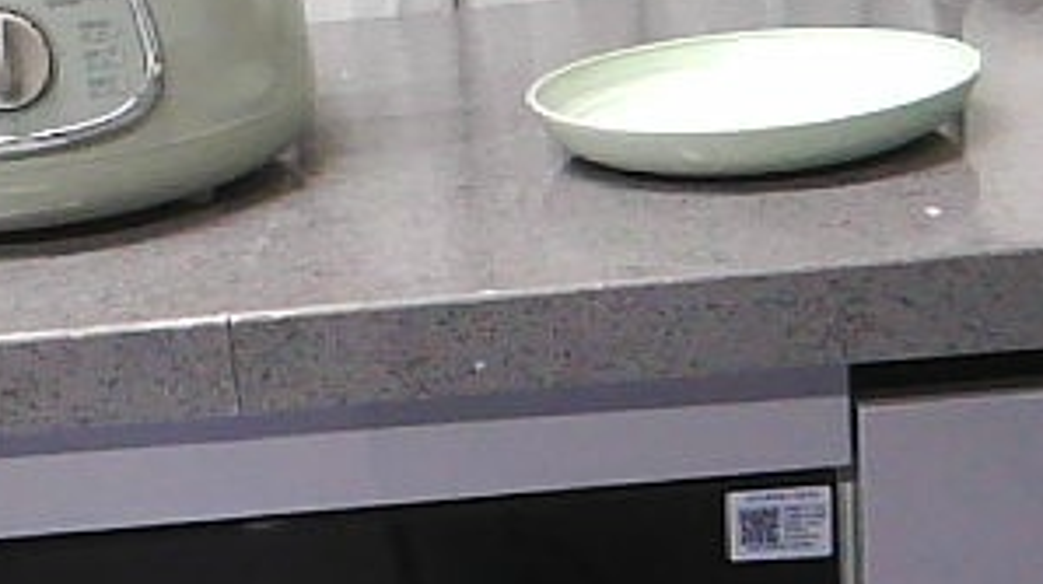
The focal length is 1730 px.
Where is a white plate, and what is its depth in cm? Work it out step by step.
Location: (701, 99)
Opposite edges: (530, 101), (960, 101)
Apparent size = 960 - 530 = 430 px
Physical size ≈ 19.2 cm
Depth = focal length · physical size / apparent size = 1730 · 19.2 / 430 = 77.2 cm
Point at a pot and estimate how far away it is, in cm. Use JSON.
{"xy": [47, 71], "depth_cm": 69.7}
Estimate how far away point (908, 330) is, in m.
0.623
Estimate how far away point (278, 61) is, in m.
0.775
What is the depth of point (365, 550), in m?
0.682
